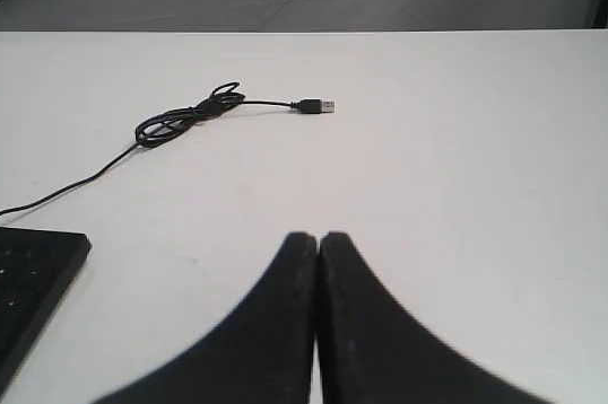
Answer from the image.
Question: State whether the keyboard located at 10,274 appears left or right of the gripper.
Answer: Should be left.

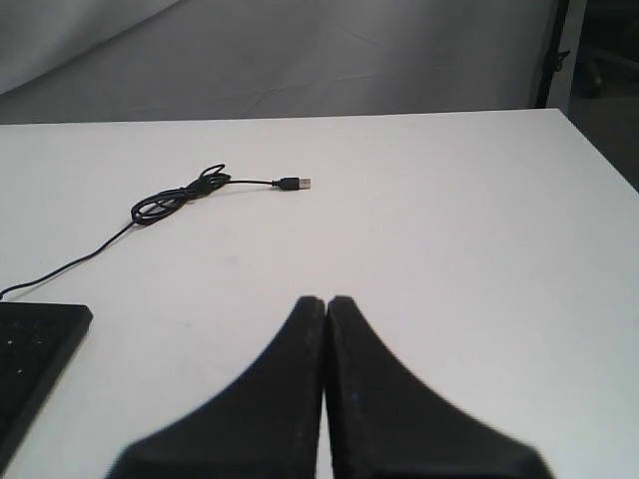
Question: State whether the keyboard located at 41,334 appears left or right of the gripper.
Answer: Should be left.

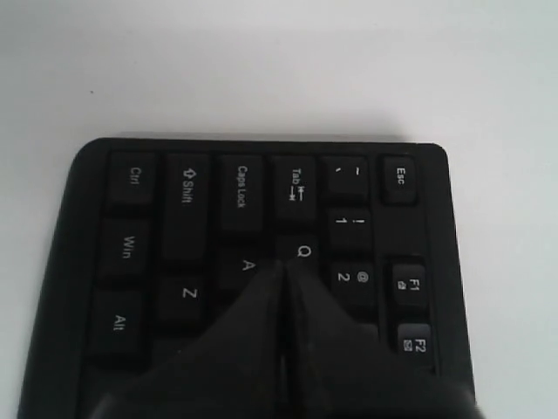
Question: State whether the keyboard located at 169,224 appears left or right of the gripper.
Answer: Should be left.

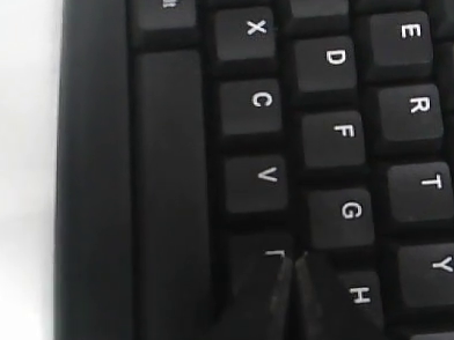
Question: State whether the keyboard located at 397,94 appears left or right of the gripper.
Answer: Should be right.

